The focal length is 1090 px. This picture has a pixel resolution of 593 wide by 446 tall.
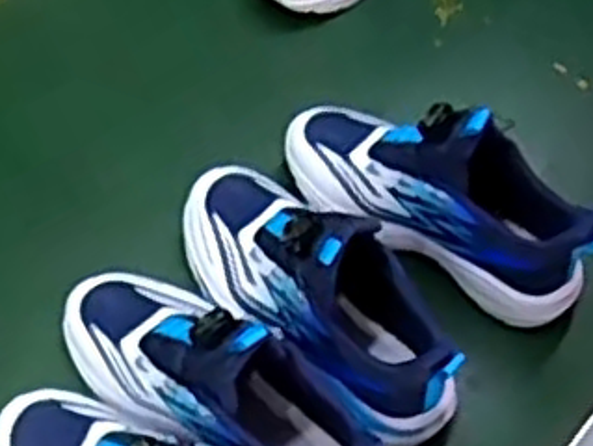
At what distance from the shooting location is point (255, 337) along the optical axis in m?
0.618

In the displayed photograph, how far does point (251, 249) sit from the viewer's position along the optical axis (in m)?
0.745

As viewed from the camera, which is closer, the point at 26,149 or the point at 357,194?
the point at 357,194

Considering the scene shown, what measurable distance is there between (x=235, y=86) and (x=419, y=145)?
0.790ft

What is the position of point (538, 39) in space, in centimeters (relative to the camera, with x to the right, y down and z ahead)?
(20.8, -15.8, 93.5)

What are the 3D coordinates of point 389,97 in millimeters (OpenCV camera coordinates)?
(77, -104, 907)

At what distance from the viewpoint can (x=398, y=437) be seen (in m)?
0.716

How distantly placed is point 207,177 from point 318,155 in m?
0.083

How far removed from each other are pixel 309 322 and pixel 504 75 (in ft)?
1.092

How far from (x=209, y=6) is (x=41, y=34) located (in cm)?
14.4

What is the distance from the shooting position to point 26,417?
69.4 cm

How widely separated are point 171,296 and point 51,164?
8.19 inches

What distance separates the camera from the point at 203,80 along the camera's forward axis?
93.5 cm

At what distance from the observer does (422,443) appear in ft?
2.383

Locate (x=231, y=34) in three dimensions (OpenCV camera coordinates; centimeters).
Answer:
(-5.6, -16.3, 95.1)

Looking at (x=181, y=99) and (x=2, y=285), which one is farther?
(x=181, y=99)

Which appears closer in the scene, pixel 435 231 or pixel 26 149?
pixel 435 231

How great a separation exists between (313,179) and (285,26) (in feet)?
0.631

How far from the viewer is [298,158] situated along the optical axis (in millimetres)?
821

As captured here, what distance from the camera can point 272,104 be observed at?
919 millimetres

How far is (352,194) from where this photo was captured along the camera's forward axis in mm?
796
